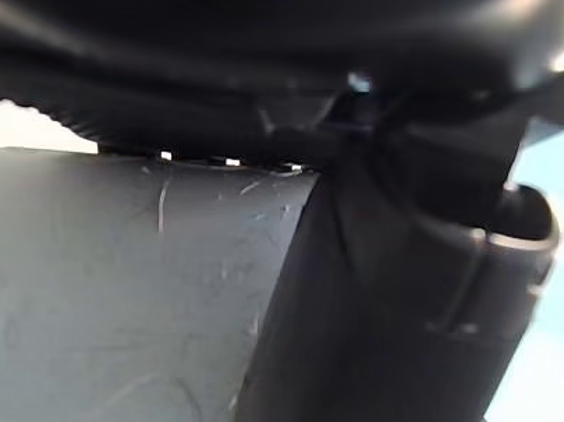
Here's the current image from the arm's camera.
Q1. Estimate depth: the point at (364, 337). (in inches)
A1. 2.1 in

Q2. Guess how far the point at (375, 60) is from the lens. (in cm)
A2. 4.7 cm

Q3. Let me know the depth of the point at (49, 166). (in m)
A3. 0.080 m

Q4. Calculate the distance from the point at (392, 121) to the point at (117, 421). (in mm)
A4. 70 mm

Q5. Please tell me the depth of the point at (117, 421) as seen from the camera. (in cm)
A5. 7.5 cm

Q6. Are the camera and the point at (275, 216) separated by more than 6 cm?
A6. yep

